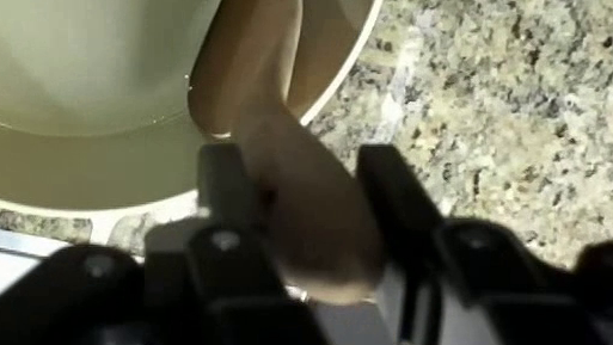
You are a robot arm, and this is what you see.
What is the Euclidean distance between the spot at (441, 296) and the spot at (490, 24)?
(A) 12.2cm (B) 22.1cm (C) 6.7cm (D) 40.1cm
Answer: (D) 40.1cm
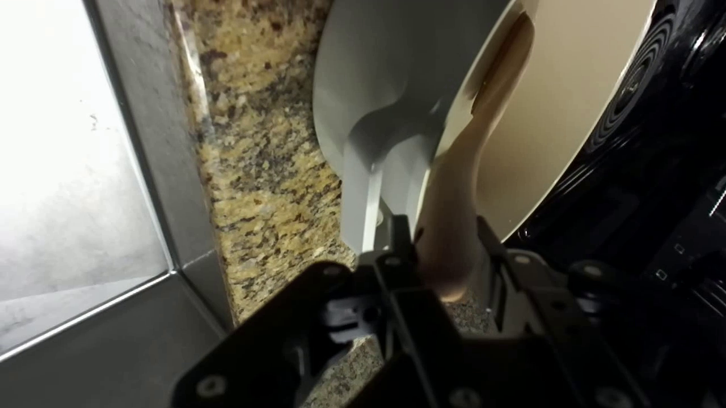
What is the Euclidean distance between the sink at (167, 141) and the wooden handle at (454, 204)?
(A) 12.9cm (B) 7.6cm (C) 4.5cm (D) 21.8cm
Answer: (D) 21.8cm
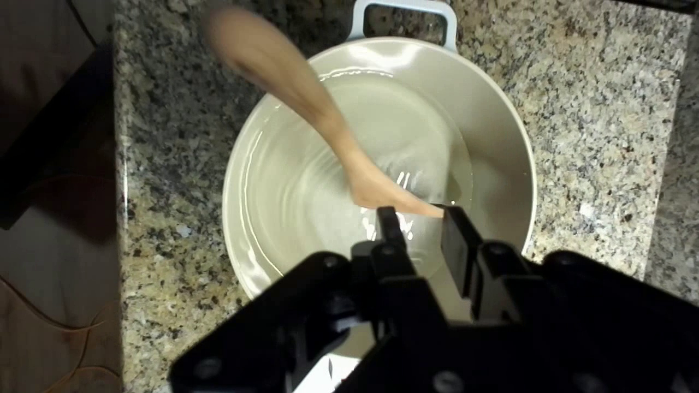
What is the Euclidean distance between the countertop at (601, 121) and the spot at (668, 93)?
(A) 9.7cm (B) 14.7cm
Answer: (A) 9.7cm
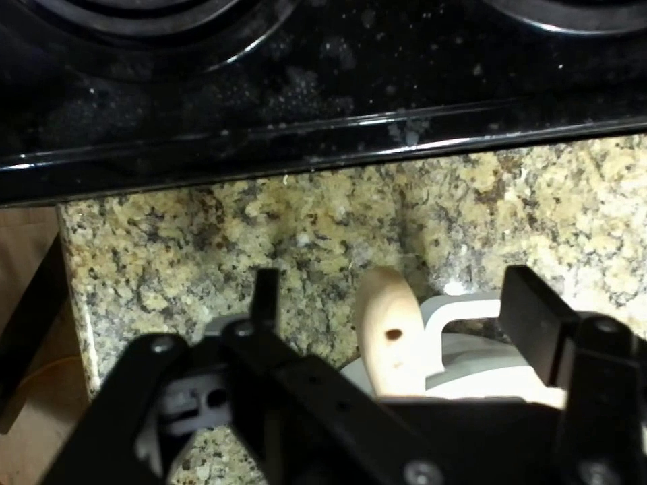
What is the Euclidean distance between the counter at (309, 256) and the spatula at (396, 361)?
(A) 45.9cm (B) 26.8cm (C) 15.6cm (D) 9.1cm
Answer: (C) 15.6cm
